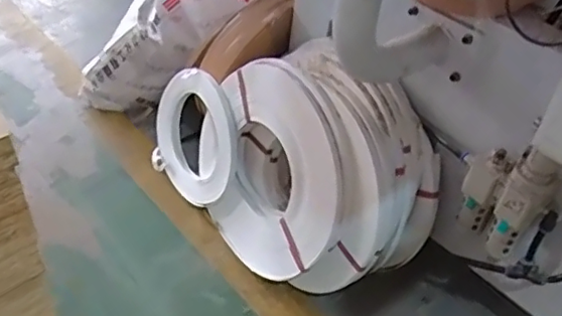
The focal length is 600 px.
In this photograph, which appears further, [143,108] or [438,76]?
[143,108]

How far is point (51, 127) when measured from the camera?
4.749 ft

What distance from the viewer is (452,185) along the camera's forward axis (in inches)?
39.01

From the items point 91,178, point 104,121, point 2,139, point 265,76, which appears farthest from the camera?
point 104,121

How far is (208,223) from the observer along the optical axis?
123.7 cm

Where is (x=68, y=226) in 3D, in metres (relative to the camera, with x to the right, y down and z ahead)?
(-0.436, 0.142, 1.225)

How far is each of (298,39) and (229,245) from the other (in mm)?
436

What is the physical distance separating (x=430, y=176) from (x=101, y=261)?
0.647 m

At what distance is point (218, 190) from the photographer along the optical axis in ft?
4.045

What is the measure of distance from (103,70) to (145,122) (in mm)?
159

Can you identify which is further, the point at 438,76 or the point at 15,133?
the point at 15,133

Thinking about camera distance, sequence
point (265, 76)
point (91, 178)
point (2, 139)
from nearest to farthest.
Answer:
point (2, 139) < point (265, 76) < point (91, 178)

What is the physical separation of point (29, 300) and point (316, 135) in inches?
22.66

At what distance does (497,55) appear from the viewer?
890 millimetres

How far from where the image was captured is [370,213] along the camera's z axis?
970mm

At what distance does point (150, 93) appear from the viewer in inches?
56.81

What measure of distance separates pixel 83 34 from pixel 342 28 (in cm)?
118.8

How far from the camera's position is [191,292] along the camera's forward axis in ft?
3.680

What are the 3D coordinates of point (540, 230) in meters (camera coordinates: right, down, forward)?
(0.390, 0.110, 0.896)

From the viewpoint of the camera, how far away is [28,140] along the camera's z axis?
1411 millimetres

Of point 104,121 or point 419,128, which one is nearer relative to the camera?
point 419,128

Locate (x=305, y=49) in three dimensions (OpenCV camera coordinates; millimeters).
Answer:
(47, -206, 1135)

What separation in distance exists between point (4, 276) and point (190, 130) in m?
0.974
